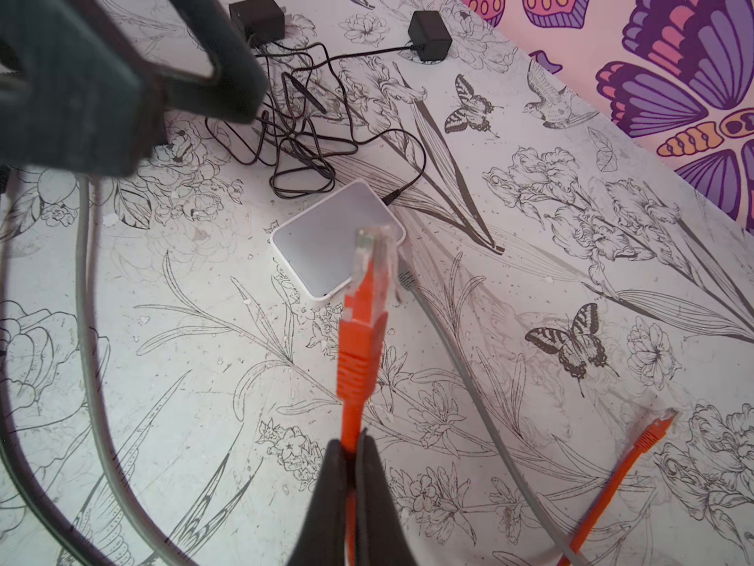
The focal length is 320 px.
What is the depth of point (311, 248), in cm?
26.0
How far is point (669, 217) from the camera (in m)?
0.377
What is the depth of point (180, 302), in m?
0.249
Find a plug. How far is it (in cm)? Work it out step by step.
Position in the image: (430, 36)
Edges: (412, 41), (447, 29)
Apparent size = √((447 - 412)² + (41 - 29)²) = 37 px
Actual size ≈ 4.2 cm
Distance = focal length · actual size / apparent size = 320 · 4.2 / 37 = 36.3 cm
